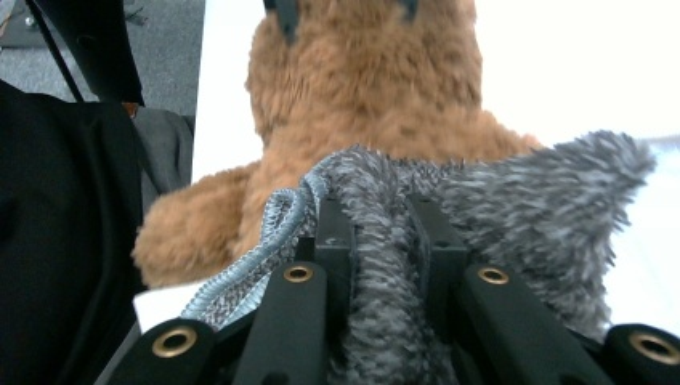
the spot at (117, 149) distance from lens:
32.3 cm
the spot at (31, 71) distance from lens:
104.9 cm
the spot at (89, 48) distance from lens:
39.5 cm
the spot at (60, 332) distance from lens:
24.3 cm
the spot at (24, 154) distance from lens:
25.9 cm
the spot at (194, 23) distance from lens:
116.2 cm
